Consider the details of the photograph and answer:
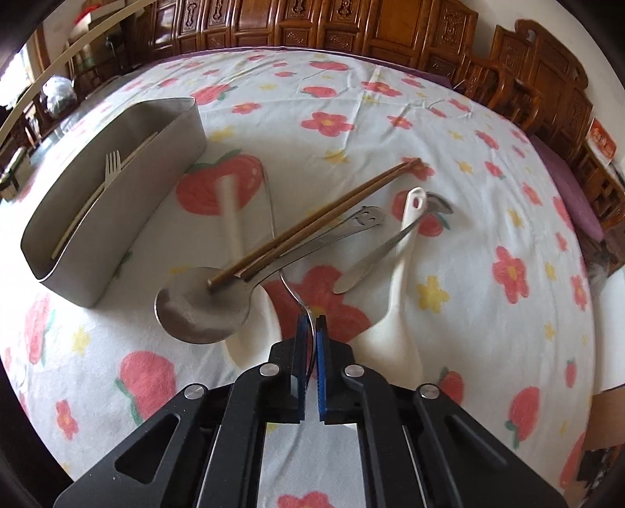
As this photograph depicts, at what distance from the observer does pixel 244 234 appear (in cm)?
16.3

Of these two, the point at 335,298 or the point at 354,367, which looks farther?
the point at 335,298

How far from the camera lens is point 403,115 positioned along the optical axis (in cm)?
26.5

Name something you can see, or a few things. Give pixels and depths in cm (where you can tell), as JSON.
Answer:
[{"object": "flowered cloth", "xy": [391, 117], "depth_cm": 25.7}, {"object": "white ladle-shaped spoon", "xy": [402, 250], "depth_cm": 16.1}, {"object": "small metal utensil", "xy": [375, 258], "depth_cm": 15.9}, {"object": "big steel spoon", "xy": [202, 313]}, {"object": "smiley cutout", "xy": [367, 217], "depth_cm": 17.3}]

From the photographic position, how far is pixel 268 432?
107 millimetres

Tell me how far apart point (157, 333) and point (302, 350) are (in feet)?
0.335

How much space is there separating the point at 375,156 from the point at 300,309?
0.164 m

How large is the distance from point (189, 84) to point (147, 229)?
350 mm

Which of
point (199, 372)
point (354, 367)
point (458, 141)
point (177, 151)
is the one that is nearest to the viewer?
point (354, 367)

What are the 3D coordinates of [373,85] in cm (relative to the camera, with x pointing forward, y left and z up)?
(31.2, -10.4, 29.7)

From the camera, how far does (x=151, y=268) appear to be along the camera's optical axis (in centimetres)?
14.7

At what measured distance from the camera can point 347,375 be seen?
0.076 m

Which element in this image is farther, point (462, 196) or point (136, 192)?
point (462, 196)

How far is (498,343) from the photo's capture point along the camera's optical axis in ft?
0.438

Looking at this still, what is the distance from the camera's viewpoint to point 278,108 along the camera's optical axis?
0.250 metres

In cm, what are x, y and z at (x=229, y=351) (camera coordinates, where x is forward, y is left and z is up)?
(12.6, 4.7, -5.0)

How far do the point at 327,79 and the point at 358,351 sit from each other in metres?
0.396

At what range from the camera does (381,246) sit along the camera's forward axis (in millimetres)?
163
